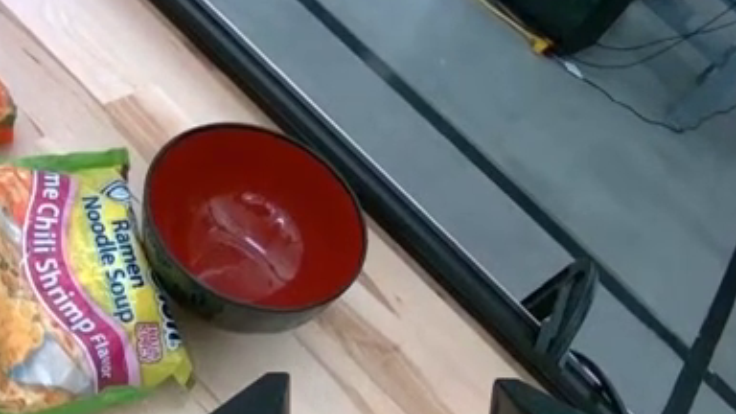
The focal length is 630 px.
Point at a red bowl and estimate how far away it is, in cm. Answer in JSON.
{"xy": [253, 229], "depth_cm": 33.9}
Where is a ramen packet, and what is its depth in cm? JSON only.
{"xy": [39, 284], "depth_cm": 27.8}
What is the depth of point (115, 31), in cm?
43.0
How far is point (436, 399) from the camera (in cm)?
38.3
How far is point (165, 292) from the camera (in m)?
0.304
